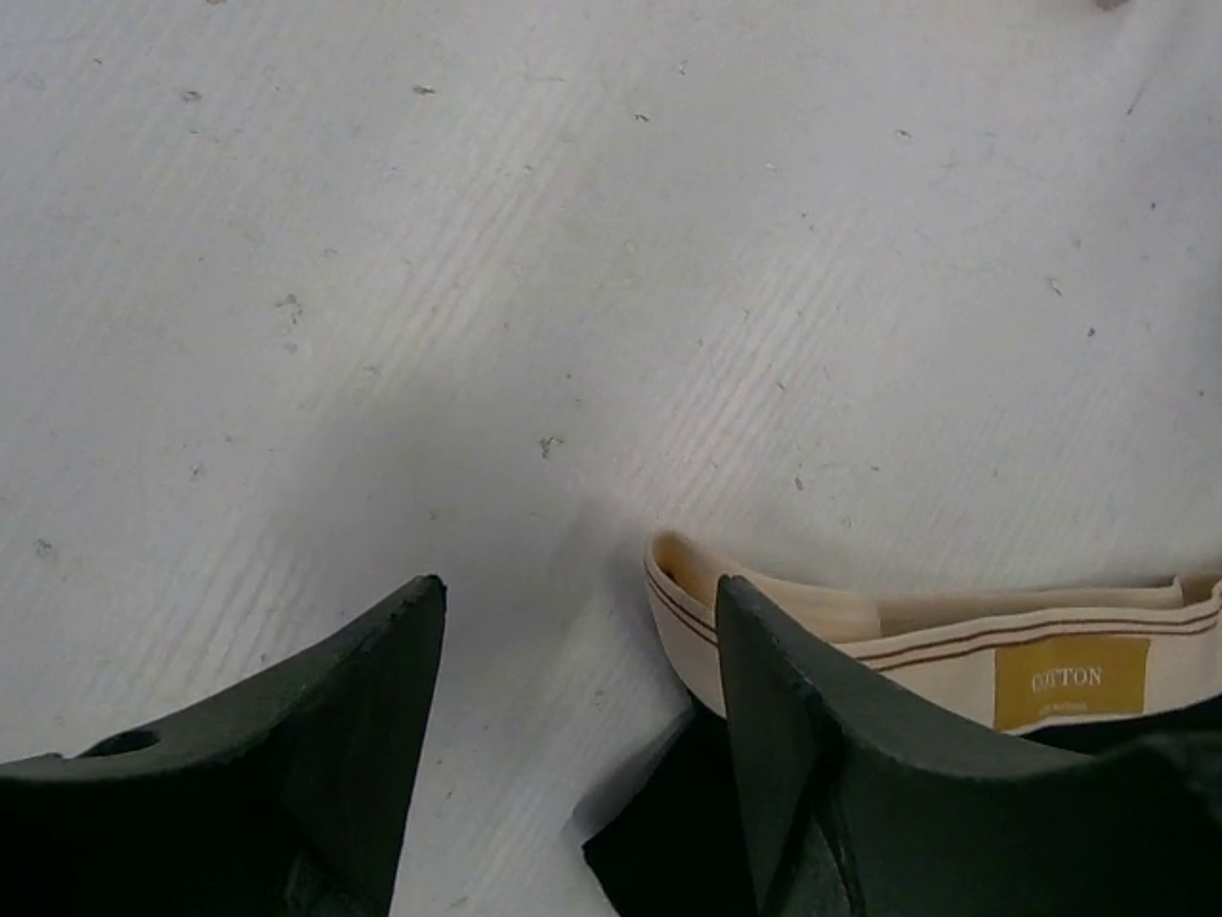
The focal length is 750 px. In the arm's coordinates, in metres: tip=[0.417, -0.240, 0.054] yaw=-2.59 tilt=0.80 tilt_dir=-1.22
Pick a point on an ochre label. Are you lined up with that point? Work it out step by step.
Ochre label: pixel (1058, 677)
Going straight down, the gripper lands at: (556, 552)
Gap right in the picture ~ 0.143 m
Gap up in the picture ~ -0.040 m
Picture right, in the arm's axes = (cos(yaw), sin(yaw)) = (cos(-2.59), sin(-2.59)) = (-0.852, -0.524)
Picture up, in the arm's axes = (-sin(yaw), cos(yaw)) = (0.524, -0.852)
Move = gap right * picture right + gap up * picture up = 0.143 * (-0.852, -0.524) + (-0.040) * (0.524, -0.852) = (-0.143, -0.041) m
Target = tip + move = (0.417, -0.240) + (-0.143, -0.041) = (0.274, -0.281) m
Length of the move = sqrt((-0.143)**2 + (-0.041)**2) = 0.149 m
Lined up (within 0.02 m)? 0.149 >= 0.02, so no
